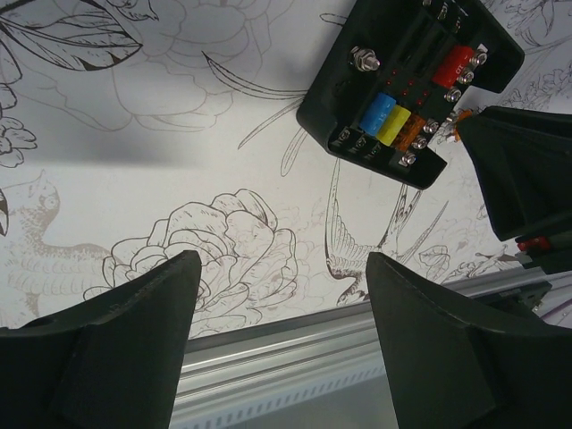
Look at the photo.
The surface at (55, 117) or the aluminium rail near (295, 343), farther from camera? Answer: Ranking the surface at (55, 117) and the aluminium rail near (295, 343) by depth, the farther comes out as the aluminium rail near (295, 343).
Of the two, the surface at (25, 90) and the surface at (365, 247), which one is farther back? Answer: Between the surface at (25, 90) and the surface at (365, 247), the one lying at greater depth is the surface at (365, 247).
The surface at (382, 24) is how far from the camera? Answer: The distance between the lens and the surface at (382, 24) is 15.2 centimeters.
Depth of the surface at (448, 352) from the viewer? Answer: From the lens, the surface at (448, 352) is about 7.5 centimeters away.
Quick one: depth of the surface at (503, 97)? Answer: The surface at (503, 97) sits 23.9 centimeters from the camera.
